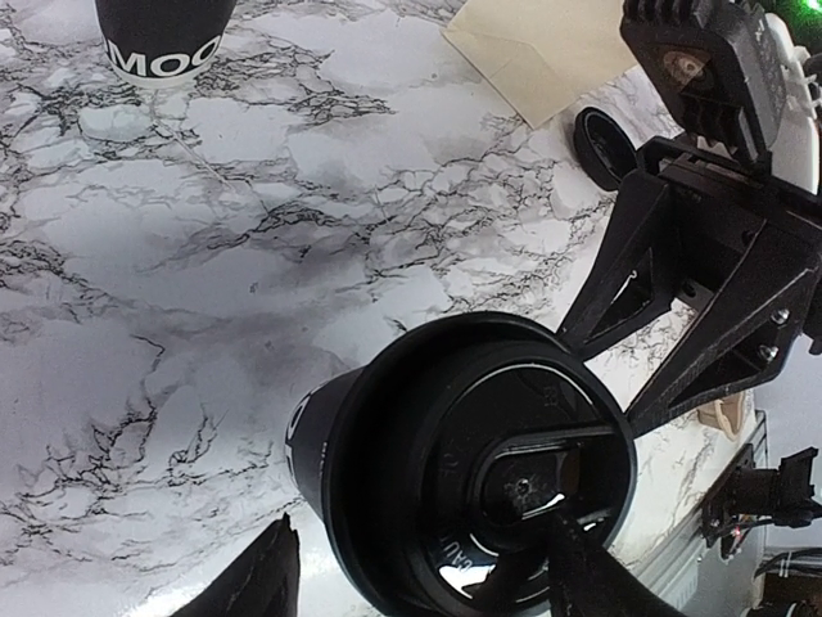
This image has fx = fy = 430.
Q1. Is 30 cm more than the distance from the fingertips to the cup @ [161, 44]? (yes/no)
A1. Yes

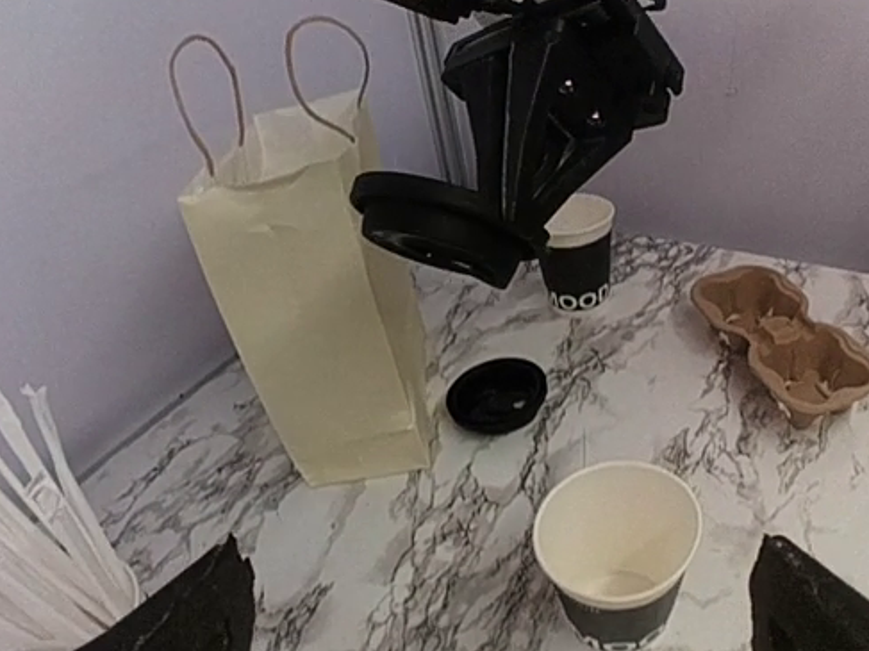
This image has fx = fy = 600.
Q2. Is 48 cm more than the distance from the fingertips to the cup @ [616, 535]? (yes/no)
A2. Yes

